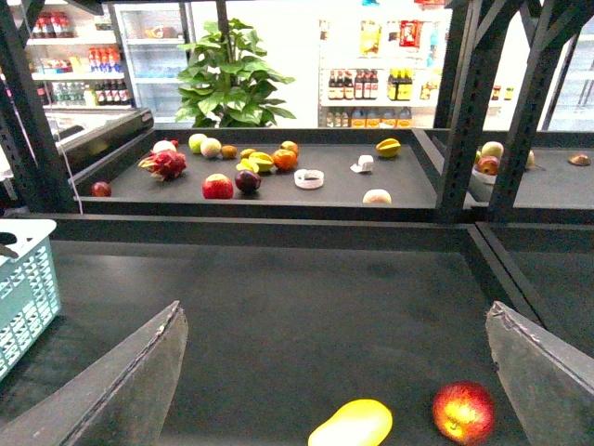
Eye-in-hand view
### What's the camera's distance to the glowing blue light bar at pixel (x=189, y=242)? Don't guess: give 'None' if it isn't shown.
None

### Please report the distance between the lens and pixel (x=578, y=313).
around 71.0 centimetres

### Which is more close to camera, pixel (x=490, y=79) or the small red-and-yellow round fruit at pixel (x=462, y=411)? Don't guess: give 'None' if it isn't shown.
the small red-and-yellow round fruit at pixel (x=462, y=411)

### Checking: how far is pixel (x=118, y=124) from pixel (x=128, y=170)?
around 18.6 centimetres

